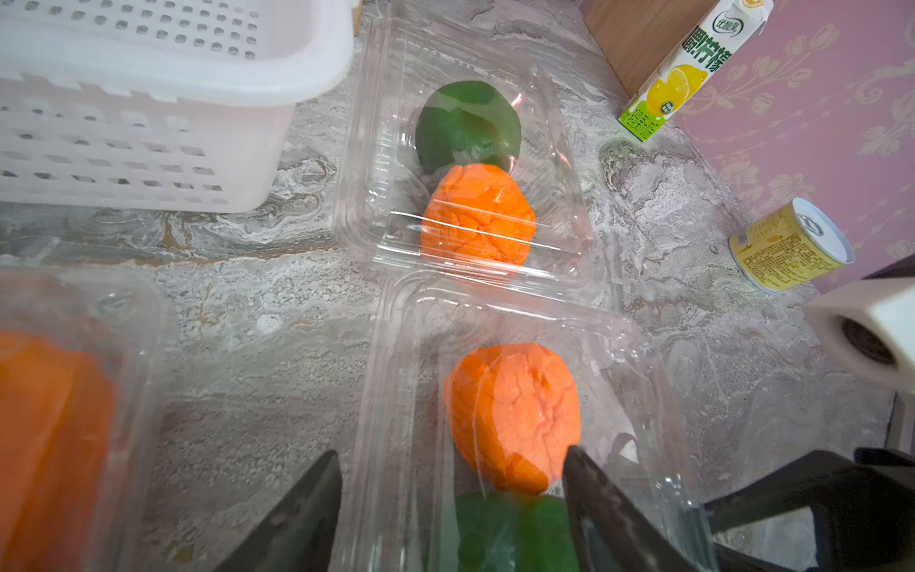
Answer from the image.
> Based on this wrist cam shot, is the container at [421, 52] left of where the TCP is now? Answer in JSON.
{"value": true}
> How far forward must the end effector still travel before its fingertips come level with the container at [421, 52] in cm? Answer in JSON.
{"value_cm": 31.0}
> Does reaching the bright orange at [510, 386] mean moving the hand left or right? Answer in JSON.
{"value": "right"}
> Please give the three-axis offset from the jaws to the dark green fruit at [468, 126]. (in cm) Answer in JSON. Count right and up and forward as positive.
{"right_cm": 0.9, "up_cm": 7.8, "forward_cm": 15.7}
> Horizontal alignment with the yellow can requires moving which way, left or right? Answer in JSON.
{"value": "right"}
